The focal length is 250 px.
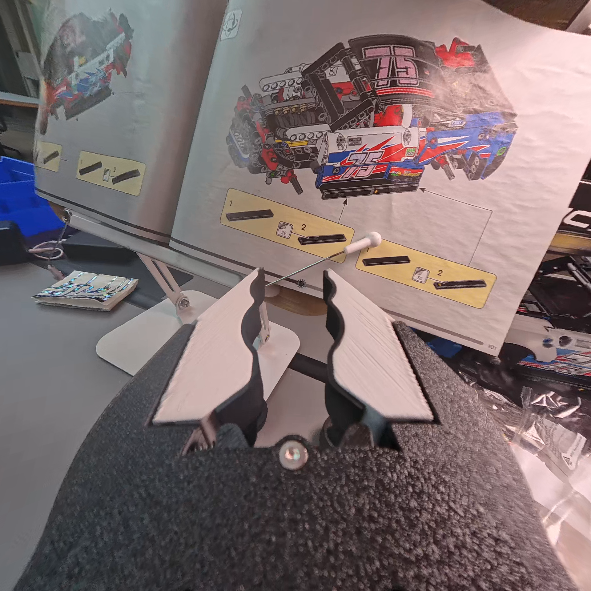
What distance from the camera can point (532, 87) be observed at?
0.15 m

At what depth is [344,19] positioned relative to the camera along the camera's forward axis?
0.14 metres

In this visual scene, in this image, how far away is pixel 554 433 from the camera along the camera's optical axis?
25.6 centimetres

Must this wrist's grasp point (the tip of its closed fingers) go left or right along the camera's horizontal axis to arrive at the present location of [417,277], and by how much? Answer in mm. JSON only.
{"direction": "right", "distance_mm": 83}

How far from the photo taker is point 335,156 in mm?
154

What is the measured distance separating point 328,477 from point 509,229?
187 mm

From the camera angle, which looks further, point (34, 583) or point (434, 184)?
point (434, 184)

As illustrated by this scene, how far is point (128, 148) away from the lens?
185mm

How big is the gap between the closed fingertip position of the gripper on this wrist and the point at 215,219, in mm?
68

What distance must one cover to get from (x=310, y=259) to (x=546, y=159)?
156 mm

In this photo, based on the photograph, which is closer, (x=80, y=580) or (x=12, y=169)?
(x=80, y=580)

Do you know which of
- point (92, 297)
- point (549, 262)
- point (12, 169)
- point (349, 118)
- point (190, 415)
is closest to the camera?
point (190, 415)

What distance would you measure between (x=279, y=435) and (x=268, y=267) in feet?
0.60

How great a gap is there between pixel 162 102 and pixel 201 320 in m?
0.18

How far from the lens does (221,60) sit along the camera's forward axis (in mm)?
160

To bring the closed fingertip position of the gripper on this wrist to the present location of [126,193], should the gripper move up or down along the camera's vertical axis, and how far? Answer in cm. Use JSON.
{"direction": "up", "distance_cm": 6.2}

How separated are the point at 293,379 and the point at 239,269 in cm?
19.2

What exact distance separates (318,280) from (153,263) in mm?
228

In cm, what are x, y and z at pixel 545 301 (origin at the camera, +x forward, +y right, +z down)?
(25.7, 26.0, 0.6)

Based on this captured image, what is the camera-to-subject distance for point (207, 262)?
18.4 centimetres

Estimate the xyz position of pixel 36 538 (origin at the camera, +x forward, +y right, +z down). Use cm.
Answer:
(17.2, -18.0, 16.9)

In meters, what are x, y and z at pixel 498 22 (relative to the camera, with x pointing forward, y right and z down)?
(0.142, 0.116, -0.157)

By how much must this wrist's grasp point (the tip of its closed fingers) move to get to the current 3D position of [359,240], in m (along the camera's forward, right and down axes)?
(0.011, 0.042, -0.022)

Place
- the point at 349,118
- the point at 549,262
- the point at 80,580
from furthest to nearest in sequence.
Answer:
the point at 549,262, the point at 349,118, the point at 80,580

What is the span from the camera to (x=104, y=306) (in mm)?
352

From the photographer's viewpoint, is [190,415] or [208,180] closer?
[190,415]

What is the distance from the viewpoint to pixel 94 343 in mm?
312
